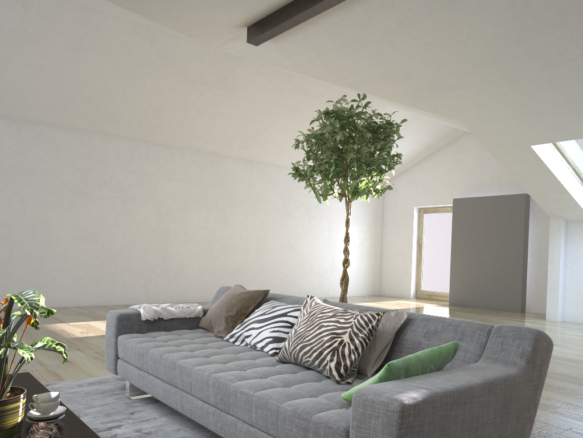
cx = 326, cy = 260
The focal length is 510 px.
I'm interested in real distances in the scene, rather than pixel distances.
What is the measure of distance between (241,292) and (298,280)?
7604 mm

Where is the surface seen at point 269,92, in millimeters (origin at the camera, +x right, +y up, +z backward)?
(-903, 2675, -8017)

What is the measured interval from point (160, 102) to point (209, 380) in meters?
6.49

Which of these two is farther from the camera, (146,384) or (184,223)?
(184,223)

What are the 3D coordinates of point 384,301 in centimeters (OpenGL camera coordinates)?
(126, -87, -1092)

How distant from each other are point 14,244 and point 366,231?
7377 millimetres

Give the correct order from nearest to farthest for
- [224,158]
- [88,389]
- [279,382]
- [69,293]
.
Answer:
[279,382]
[88,389]
[69,293]
[224,158]

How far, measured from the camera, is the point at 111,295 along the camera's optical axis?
27.3ft

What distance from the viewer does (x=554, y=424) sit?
9.86ft

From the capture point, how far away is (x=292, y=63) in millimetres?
6586

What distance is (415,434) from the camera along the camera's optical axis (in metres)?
1.49

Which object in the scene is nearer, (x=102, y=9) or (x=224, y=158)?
(x=102, y=9)

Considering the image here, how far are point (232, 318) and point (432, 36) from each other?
3.87 meters

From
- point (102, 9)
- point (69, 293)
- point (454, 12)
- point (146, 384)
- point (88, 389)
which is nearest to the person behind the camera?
point (146, 384)

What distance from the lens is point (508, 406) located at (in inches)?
72.5

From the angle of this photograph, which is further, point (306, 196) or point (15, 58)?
point (306, 196)

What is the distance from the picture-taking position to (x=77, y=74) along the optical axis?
6.76 meters

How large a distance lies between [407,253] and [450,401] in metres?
10.5

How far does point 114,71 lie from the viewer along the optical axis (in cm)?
686

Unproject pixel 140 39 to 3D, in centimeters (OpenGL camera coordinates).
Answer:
(-235, 281, -641)

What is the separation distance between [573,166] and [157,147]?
6.72 m

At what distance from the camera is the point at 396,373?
5.63 ft

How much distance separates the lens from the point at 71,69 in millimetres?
6650
